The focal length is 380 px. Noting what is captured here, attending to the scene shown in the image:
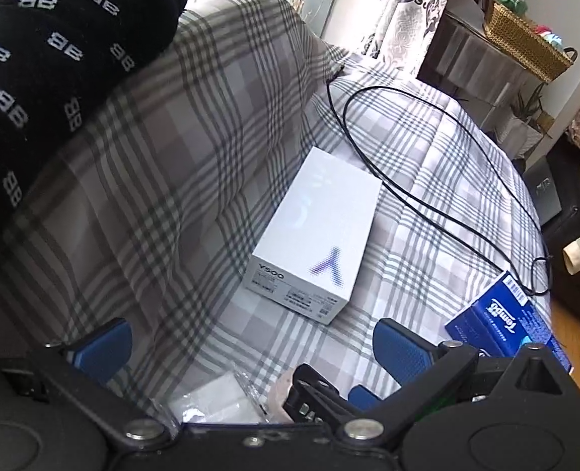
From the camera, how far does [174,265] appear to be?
0.907ft

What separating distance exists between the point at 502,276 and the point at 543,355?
355 mm

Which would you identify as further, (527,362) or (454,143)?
(454,143)

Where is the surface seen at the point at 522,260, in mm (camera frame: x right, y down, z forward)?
(366, 40, 510)

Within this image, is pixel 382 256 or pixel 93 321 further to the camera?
pixel 382 256

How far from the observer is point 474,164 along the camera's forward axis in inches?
23.50

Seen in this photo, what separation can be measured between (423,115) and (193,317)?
0.515 metres

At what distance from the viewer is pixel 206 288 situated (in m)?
0.317

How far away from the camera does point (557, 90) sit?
3.102ft

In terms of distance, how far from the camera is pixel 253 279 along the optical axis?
0.339 metres

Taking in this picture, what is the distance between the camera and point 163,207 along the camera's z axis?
9.38 inches

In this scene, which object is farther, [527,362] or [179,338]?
[179,338]

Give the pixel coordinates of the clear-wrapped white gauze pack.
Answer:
[213,402]

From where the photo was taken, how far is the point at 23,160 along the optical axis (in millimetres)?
114

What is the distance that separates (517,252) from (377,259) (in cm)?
27.7

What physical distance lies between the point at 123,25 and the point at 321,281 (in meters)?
0.244

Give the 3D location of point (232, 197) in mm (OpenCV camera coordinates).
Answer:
(-51, -34, 333)

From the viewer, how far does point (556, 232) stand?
911 millimetres
